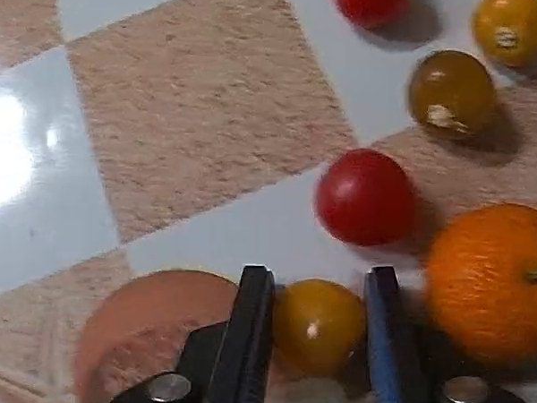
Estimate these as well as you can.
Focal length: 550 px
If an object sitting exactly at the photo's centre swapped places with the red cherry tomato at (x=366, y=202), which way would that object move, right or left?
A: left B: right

B

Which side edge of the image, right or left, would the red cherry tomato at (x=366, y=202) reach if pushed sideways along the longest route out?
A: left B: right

A

